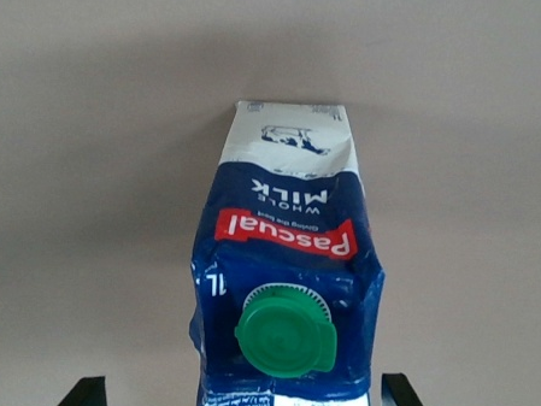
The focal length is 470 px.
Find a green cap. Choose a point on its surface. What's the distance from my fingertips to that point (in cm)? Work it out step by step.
Where the fingertips would meet: pixel (244, 382), depth ≈ 16.4 cm
Green cap: pixel (284, 331), depth ≈ 15.8 cm
Forward = object depth - fingertip depth = 15.8 - 16.4 = -0.6 cm
Right of the fingertips ≈ 1.4 cm
Down from the fingertips ≈ -1.9 cm
Straight-line distance = √(forward² + right² + down²) = √((-0.6)² + 1.4² + (-1.9)²) = 2.4 cm
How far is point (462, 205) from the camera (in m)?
0.362
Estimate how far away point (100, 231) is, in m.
0.377
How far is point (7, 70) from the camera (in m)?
0.320
